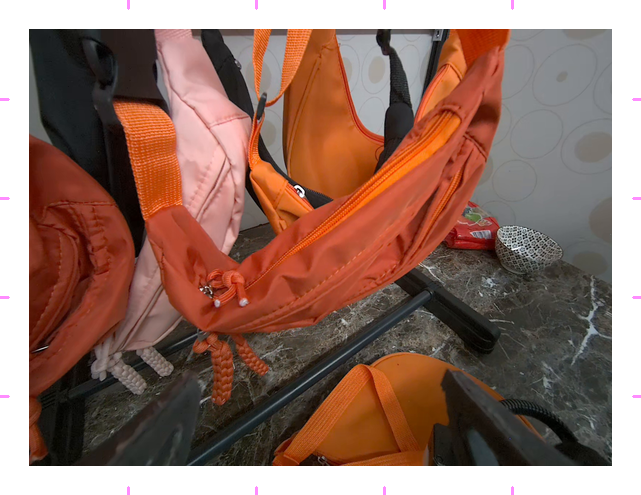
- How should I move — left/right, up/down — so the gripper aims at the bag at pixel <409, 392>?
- right by 12.1 centimetres, down by 22.6 centimetres
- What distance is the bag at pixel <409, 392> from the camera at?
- about 33.1 centimetres
